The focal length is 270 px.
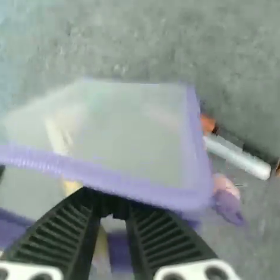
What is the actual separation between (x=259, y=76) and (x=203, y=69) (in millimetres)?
54

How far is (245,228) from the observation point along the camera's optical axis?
0.27 meters

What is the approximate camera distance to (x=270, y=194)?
10.51 inches

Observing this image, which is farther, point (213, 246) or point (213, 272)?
point (213, 246)

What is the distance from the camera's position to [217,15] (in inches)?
10.36

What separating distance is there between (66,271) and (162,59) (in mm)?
230

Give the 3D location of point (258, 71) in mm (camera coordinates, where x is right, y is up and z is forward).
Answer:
(114, 66, 260)

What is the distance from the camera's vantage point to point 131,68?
0.27m

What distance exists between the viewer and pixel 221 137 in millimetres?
271

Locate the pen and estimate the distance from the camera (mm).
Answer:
(237, 157), 269 mm

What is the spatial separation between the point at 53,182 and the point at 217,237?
182 mm

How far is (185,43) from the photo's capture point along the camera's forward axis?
26.7 cm

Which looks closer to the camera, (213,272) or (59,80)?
(213,272)

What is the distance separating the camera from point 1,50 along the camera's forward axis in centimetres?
29.1

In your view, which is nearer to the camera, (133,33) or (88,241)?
(88,241)

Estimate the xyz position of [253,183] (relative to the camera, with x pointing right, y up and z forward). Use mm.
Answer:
(113, -44, 269)

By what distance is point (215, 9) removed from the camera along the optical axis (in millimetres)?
264

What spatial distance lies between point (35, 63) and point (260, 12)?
23.3 centimetres
